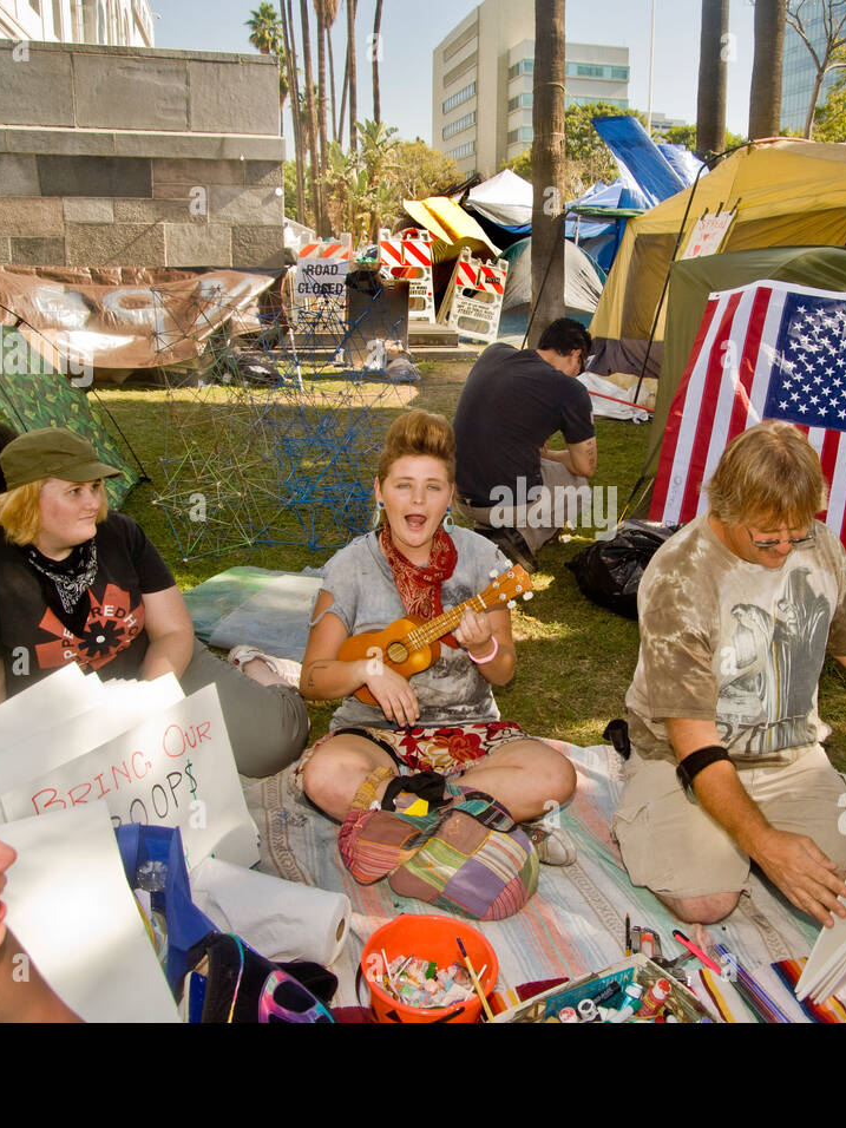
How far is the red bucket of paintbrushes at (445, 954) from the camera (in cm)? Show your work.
Endpoints: (359, 967), (498, 967)
Physical size ≈ 36.0 cm
Size in the image = 498 - 359 = 139 px
Focal length ≈ 910 px
Distance from the camera = focal length · physical size / size in the image = 910 · 36.0 / 139 = 235.7 cm
